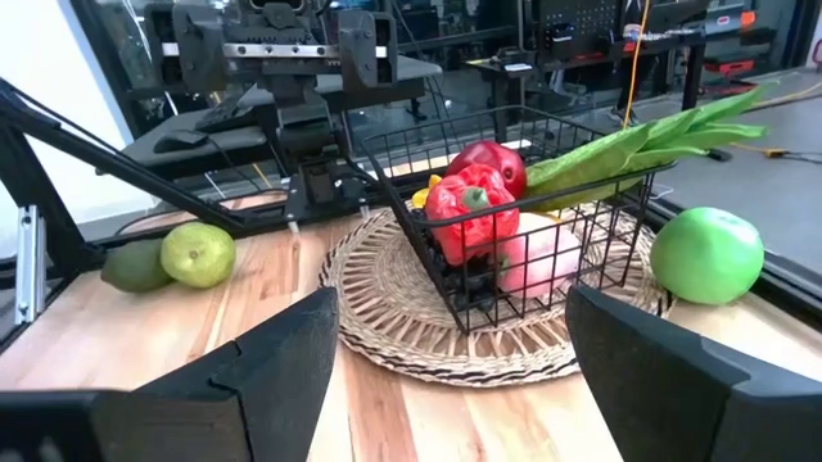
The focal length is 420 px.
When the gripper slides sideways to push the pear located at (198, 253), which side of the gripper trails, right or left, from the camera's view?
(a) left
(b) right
(b)
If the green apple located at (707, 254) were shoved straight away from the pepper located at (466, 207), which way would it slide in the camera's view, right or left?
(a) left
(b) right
(b)
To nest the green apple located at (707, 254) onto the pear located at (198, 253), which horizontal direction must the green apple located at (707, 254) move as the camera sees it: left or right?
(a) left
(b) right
(a)
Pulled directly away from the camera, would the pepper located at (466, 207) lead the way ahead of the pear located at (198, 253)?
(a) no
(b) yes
(a)
